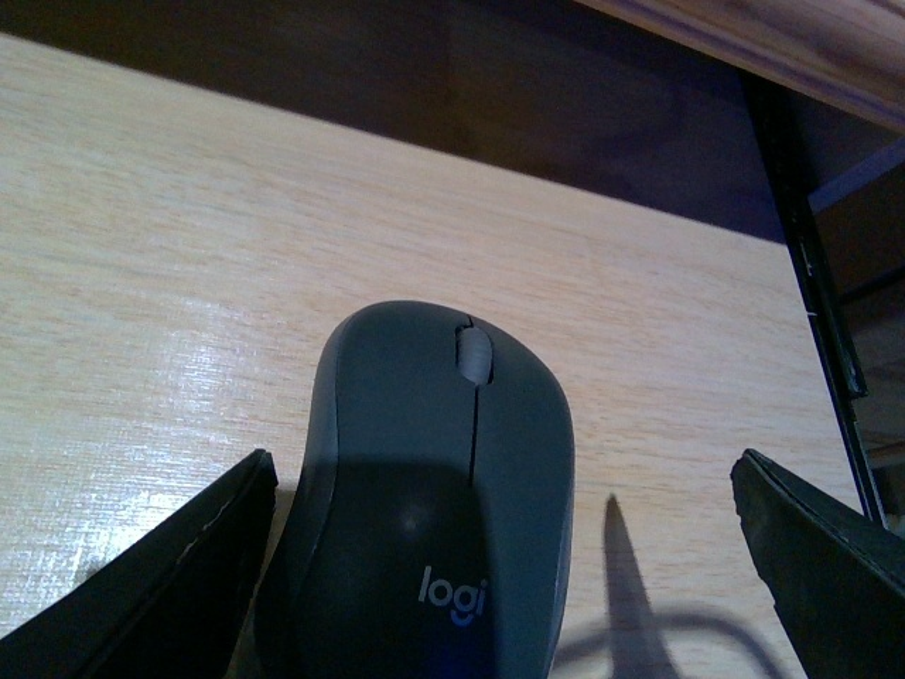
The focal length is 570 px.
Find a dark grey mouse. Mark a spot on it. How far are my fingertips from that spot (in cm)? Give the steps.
Where the fingertips would meet: at (497, 472), depth ≈ 10.0 cm
Dark grey mouse: at (426, 483), depth ≈ 9.2 cm
Forward = object depth − fingertip depth = 9.2 − 10.0 = -0.8 cm
Right of the fingertips ≈ -1.2 cm
Down from the fingertips ≈ 0.0 cm
Distance = √(forward² + right² + down²) = √((-0.8)² + (-1.2)² + 0.0²) = 1.4 cm
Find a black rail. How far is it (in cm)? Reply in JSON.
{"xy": [813, 270], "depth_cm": 21.6}
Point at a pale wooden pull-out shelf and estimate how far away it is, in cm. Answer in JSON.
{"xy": [185, 241], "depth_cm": 13.7}
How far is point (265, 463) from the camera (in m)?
0.096
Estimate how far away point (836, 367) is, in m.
0.199
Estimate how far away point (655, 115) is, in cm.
22.7
